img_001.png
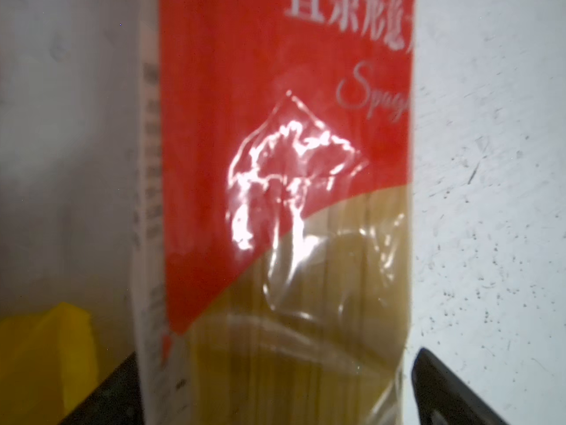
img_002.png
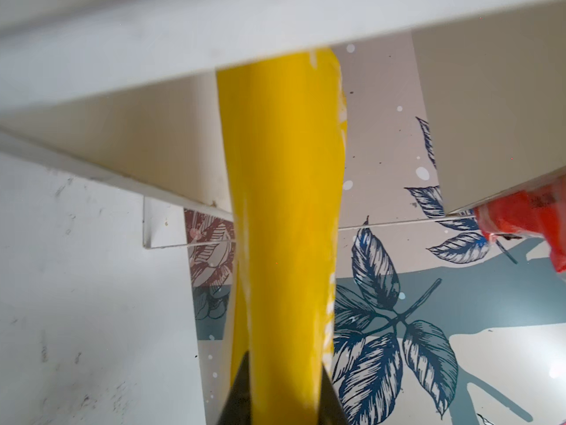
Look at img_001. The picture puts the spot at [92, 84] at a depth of 0.083 m.
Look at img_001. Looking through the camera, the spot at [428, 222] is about 0.135 m away.
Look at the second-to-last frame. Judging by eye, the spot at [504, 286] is 0.159 m from the camera.
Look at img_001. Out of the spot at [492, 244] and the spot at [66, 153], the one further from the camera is the spot at [492, 244].
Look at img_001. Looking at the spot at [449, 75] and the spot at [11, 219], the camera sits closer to the spot at [11, 219].
